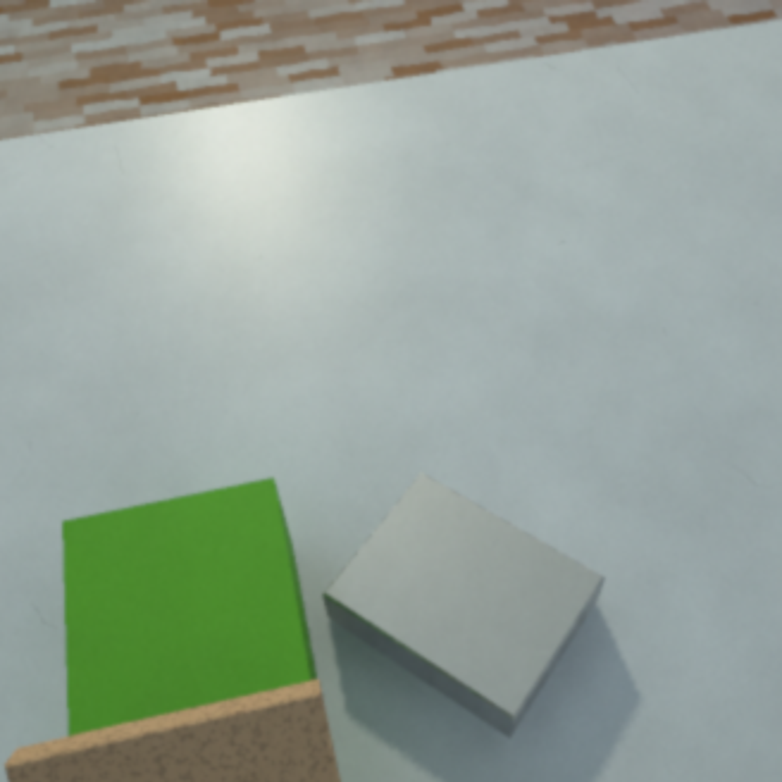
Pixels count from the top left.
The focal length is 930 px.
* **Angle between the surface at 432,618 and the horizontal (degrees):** 0
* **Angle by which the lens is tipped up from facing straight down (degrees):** 37
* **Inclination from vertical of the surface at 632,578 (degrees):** 90
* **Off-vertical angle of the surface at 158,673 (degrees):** 90
